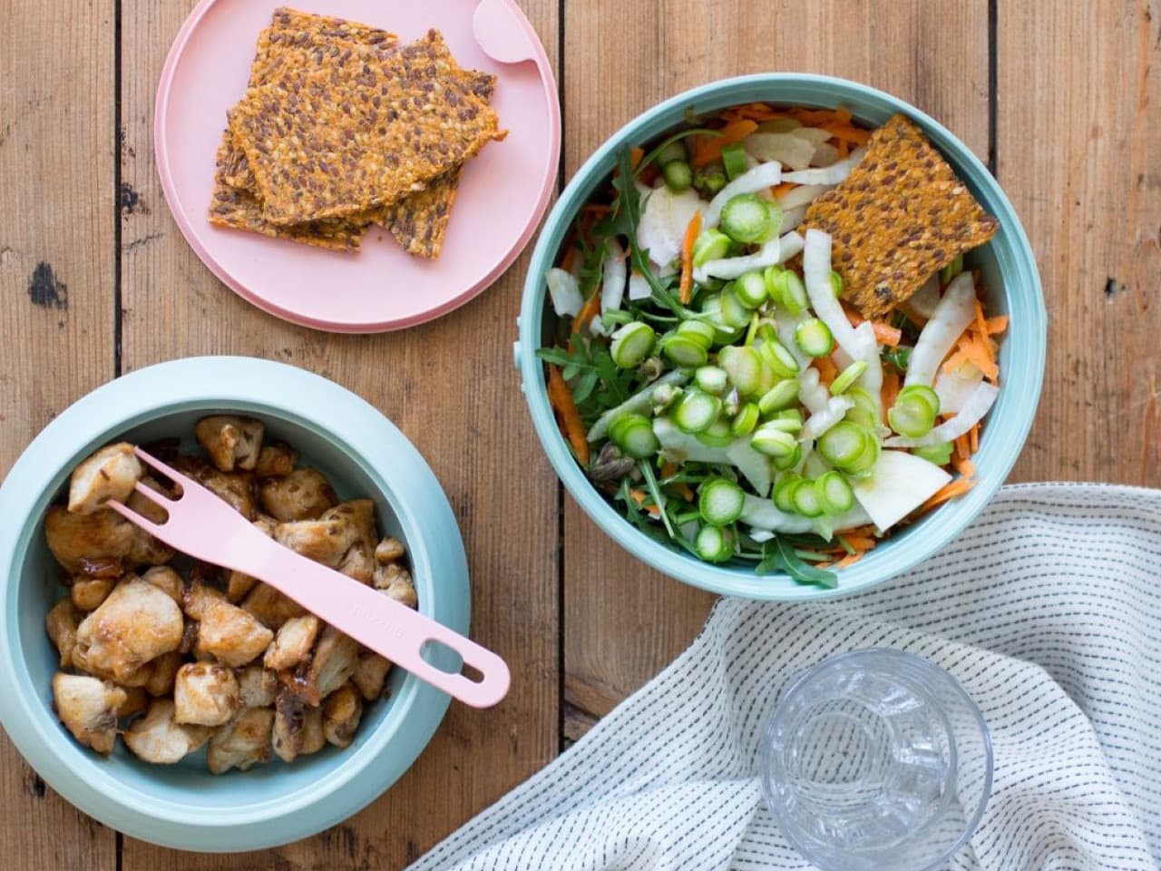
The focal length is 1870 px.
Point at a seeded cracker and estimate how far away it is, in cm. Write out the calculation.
Location: (359, 131)
Endpoints: (248, 161), (480, 98)
Span in pixels = √((480 - 248)² + (161 - 98)²) = 240 px
Actual span ≈ 9.1 cm
Depth = focal length · actual span / span in pixels = 1870 · 9.1 / 240 = 70.9 cm
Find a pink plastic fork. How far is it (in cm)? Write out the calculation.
Location: (317, 587)
Endpoints: (140, 489), (505, 691)
Span in pixels = √((505 - 140)² + (691 - 489)²) = 417 px
Actual span ≈ 14.7 cm
Depth = focal length · actual span / span in pixels = 1870 · 14.7 / 417 = 65.9 cm
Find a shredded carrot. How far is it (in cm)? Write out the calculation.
Location: (567, 414)
Endpoints: (550, 365), (585, 463)
Span in pixels = √((585 - 550)² + (463 - 365)²) = 104 px
Actual span ≈ 3.7 cm
Depth = focal length · actual span / span in pixels = 1870 · 3.7 / 104 = 66.5 cm
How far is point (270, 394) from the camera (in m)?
0.674
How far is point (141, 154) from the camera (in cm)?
72.2
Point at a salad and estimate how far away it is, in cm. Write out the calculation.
Location: (775, 337)
Endpoints: (724, 560), (828, 111)
Span in pixels = √((828 - 724)² + (560 - 111)²) = 461 px
Actual span ≈ 16.3 cm
Depth = focal length · actual span / span in pixels = 1870 · 16.3 / 461 = 66.1 cm
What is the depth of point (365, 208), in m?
0.707
